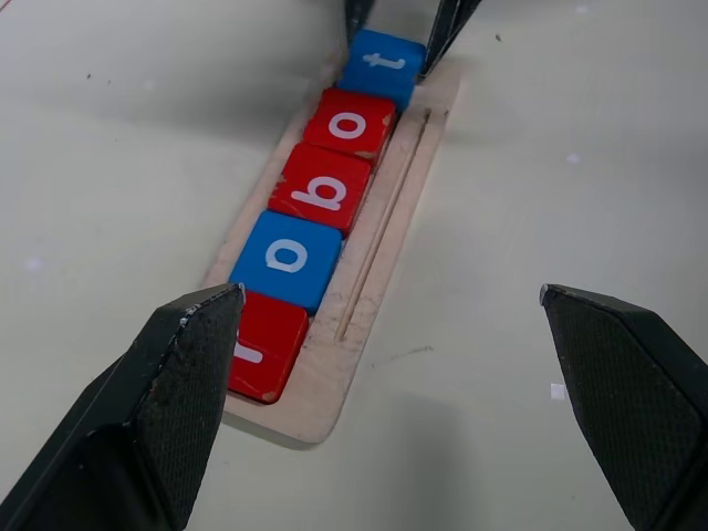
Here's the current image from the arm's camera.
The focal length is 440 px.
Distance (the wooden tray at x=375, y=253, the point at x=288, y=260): 31 millimeters
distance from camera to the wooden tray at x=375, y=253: 154 millimeters
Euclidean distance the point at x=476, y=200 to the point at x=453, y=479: 97 millimeters
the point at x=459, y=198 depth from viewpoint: 166 millimeters
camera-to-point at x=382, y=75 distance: 177 millimeters
